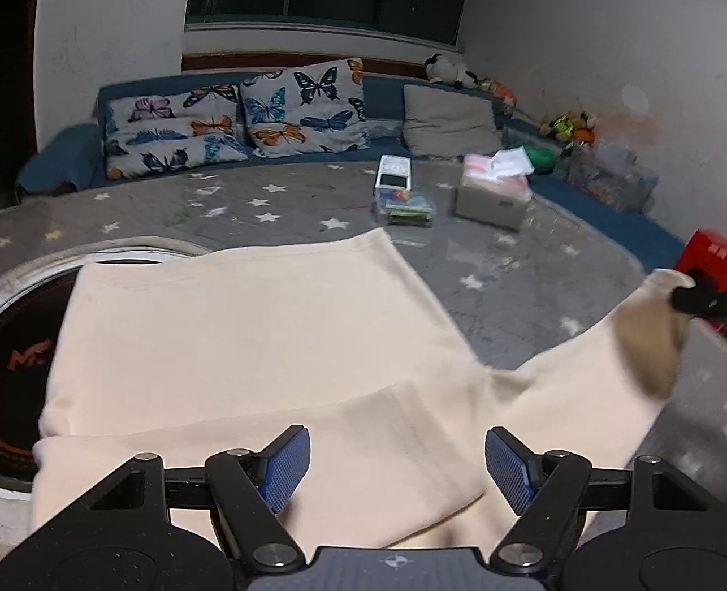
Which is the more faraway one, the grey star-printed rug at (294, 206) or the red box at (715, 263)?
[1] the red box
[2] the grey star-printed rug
1
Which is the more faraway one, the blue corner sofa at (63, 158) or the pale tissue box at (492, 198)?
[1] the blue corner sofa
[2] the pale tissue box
1
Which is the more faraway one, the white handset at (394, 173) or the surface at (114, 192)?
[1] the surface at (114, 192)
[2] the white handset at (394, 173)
2
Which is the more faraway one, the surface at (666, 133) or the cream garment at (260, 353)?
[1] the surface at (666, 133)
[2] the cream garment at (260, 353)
1
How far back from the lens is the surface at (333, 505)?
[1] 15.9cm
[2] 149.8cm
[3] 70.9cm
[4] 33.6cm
1
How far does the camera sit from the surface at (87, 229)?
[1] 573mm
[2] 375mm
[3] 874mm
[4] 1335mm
2
